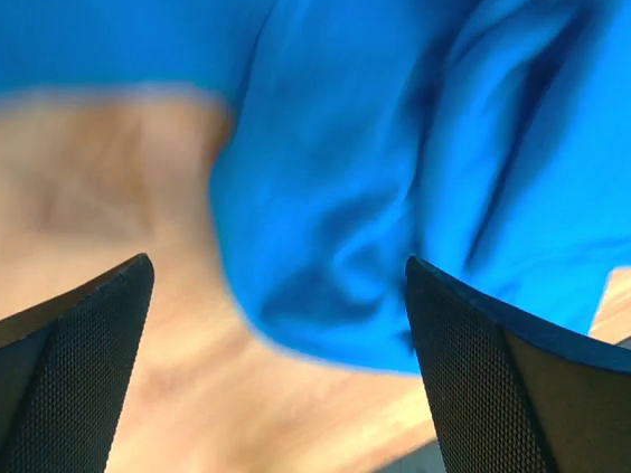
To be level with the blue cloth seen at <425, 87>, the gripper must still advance 3.9 centimetres.
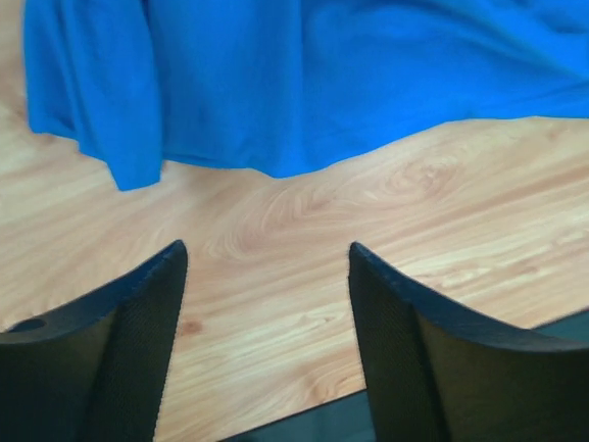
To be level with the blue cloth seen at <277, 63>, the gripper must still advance 10.1 centimetres.
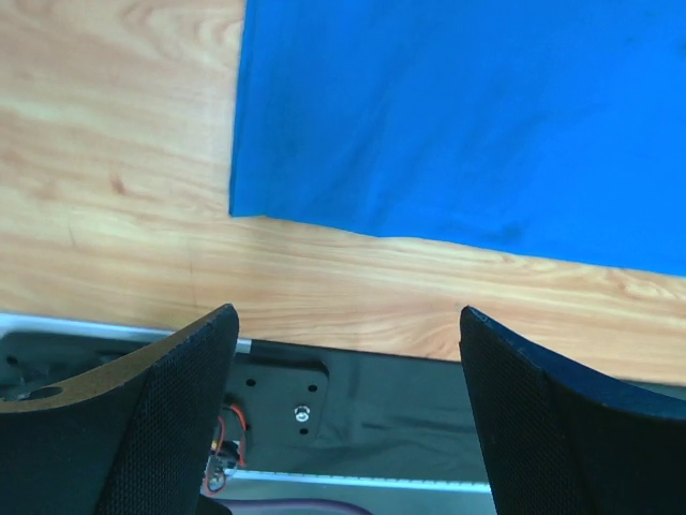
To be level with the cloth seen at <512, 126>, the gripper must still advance 11.3 centimetres.
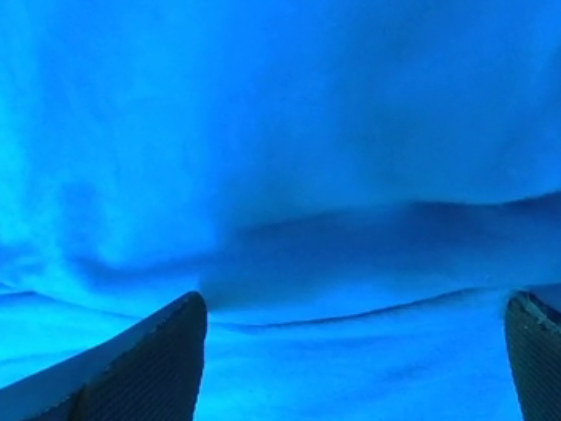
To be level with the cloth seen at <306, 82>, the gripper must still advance 2.4 centimetres.
